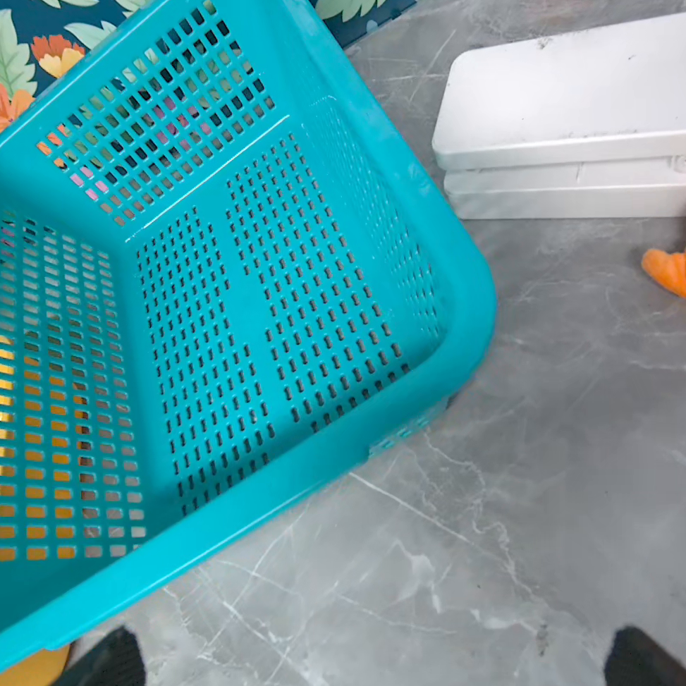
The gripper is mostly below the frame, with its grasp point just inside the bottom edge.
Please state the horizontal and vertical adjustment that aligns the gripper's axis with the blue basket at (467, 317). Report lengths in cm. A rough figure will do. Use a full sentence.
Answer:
To line the gripper up with the blue basket at (467, 317) in its own frame, it should move 3 centimetres right and 4 centimetres up.
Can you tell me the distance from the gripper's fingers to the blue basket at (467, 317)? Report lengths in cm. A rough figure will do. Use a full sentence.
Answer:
The gap from the gripper tips to the blue basket is around 10 centimetres.
